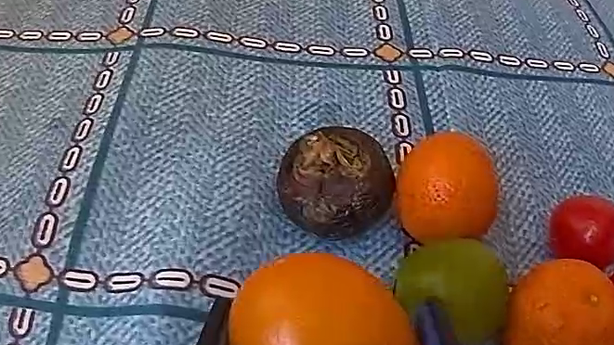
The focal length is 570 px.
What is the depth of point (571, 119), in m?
0.252
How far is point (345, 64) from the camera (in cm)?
26.1
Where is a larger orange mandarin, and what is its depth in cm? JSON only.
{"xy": [562, 320], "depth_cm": 15.0}
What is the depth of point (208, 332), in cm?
10.5
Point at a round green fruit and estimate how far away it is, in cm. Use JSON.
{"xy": [459, 287], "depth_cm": 15.4}
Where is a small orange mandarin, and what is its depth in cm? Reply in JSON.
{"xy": [446, 185], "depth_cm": 17.7}
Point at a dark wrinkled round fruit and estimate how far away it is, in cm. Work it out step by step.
Pixel: (335, 182)
Endpoints: (276, 182), (395, 182)
Apparent span = 395 − 276 = 119 px
Real span ≈ 4.0 cm
Distance from the camera = focal length × real span ÷ apparent span = 570 × 4.0 ÷ 119 = 19.2 cm
